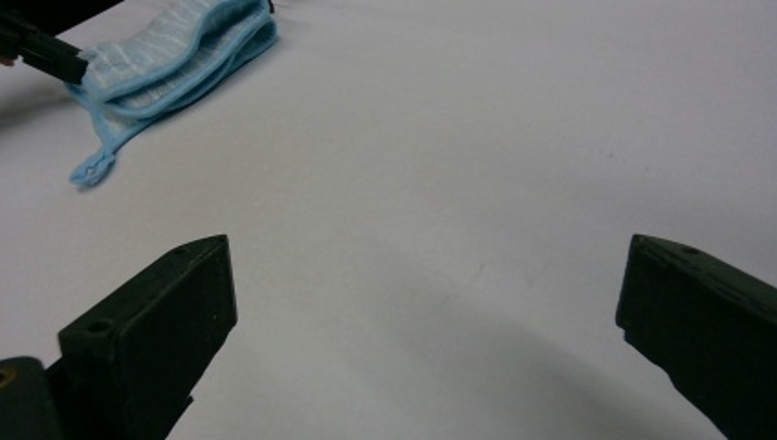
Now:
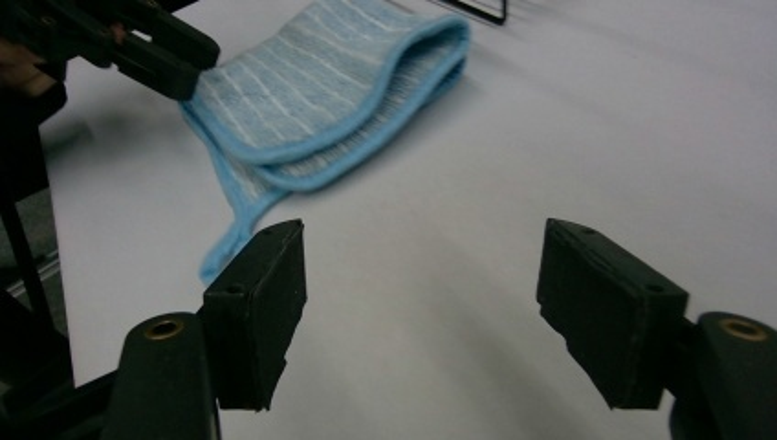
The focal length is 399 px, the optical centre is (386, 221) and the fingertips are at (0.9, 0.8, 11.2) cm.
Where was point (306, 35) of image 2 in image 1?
[164, 24]
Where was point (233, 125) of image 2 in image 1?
[99, 82]
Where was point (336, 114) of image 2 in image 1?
[164, 62]
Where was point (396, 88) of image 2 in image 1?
[212, 44]
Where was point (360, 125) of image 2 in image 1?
[179, 67]
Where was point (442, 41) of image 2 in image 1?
[251, 12]
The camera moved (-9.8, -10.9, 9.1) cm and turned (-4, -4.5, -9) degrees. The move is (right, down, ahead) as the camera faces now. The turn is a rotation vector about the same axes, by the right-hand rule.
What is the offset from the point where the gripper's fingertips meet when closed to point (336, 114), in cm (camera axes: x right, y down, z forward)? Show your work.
Match in image 1: (164, 62)
Lens distortion: small
With the camera's turn undone = (164, 62) rotated by (4, 4.5, 9) degrees = (226, 5)
Disparity in x = 226 - 336 = -110 px
Pixels from centre = 226 - 386 = -160 px
Depth = (focal length × move right - pixels from centre × move ahead) / disparity = (399 × (-9.8) - (-160) × 9.1) / (-110) = (-3910.2 - (-1456)) / (-110) = -2454.2 / (-110) = 22.3 cm
Right of the camera = (x - centre x) × depth / focal length = (336 - 386) × 22.3 / 399 = -2.8 cm
Down from the camera = (y - centre y) × depth / focal length = (114 - 221) × 22.3 / 399 = -6.0 cm
Offset = (right, down, depth) - fingertips = (-2.8, -6.0, 22.3) - (0.9, 0.8, 11.2) = (-3.7, -6.8, 11.1) cm
Between the fingers? no
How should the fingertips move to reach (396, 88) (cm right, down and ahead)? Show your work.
Match in image 1: (212, 44)
Lens distortion: small
With the camera's turn undone = (212, 44) rotated by (4, 4.5, 9) degrees = (274, -8)
Disparity in x = 274 - 396 = -122 px
Pixels from centre = 274 - 386 = -112 px
Depth = (focal length × move right - pixels from centre × move ahead) / disparity = (399 × (-9.8) - (-112) × 9.1) / (-122) = (-3910.2 - (-1019.2)) / (-122) = -2891 / (-122) = 23.7 cm
Right of the camera = (x - centre x) × depth / focal length = (396 - 386) × 23.7 / 399 = 0.6 cm
Down from the camera = (y - centre y) × depth / focal length = (88 - 221) × 23.7 / 399 = -7.9 cm
Offset = (right, down, depth) - fingertips = (0.6, -7.9, 23.7) - (0.9, 0.8, 11.2) = (-0.3, -8.7, 12.5) cm
Between the fingers? no
